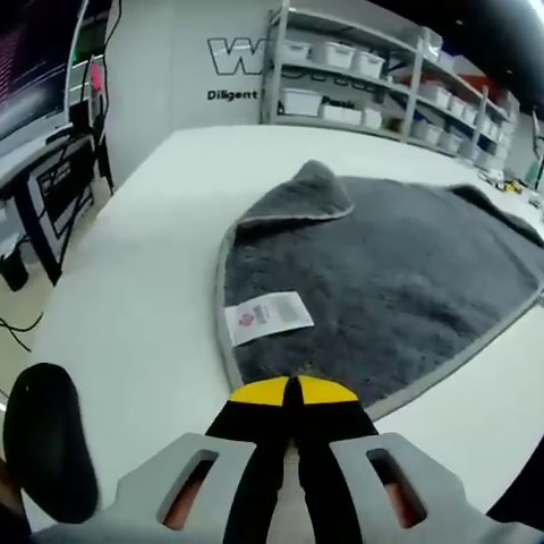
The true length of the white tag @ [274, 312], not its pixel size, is 5.1 centimetres.
